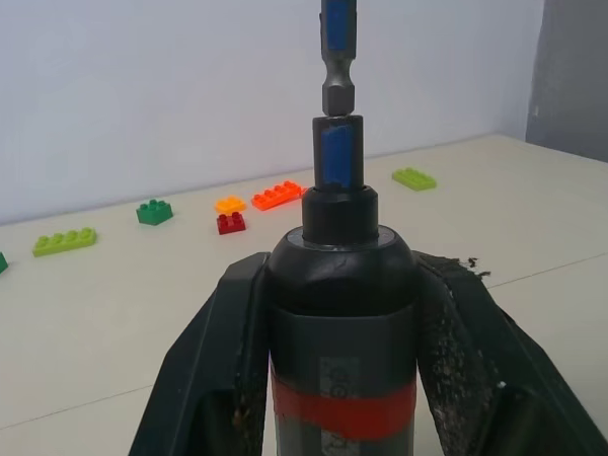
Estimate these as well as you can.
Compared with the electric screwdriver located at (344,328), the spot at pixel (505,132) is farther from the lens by 26.9in.
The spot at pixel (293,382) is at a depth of 3.3in.
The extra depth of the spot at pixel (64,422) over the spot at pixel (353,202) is 6.1in.
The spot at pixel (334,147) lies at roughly 3.2in from the camera.
